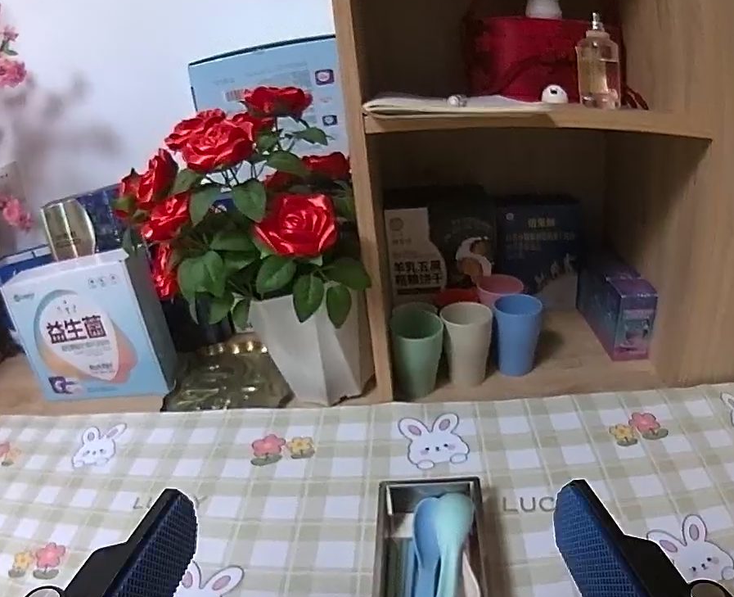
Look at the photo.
Prompt: Which is farther out, the spot at pixel [4, 550] or the spot at pixel [184, 104]?
Response: The spot at pixel [184, 104]

Prompt: Report the point-to-point distance between the spot at pixel [334, 331] and the spot at pixel [650, 46]. I need it in cm.
Response: Approximately 60 cm

Prompt: Guess how far the spot at pixel [379, 60] is from the lens. I need it in cm.
Response: Approximately 77 cm

Prompt: What's the spatial distance between the spot at pixel [184, 104] and the spot at pixel [263, 97] in cm?
Response: Approximately 41 cm

